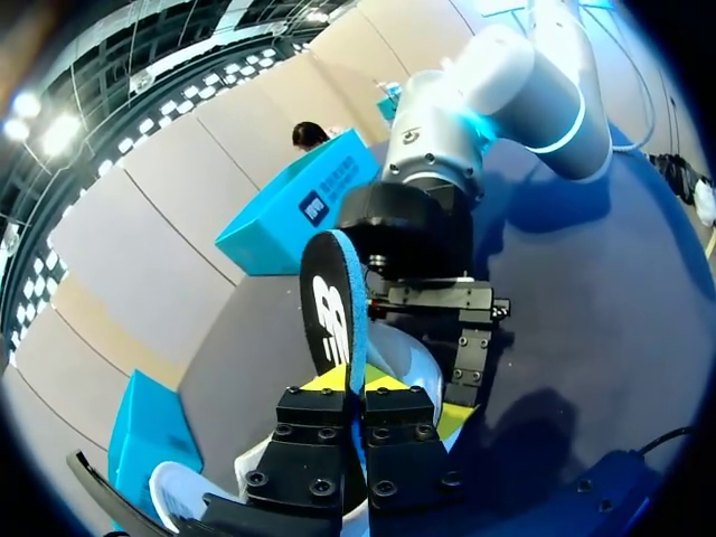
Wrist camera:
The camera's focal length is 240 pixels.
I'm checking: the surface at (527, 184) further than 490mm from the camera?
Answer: no
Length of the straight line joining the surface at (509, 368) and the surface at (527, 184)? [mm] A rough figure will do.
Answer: about 267mm
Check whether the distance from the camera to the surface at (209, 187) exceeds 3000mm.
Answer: no
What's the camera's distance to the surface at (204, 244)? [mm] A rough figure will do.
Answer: about 1537mm
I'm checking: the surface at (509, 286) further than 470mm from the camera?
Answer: no
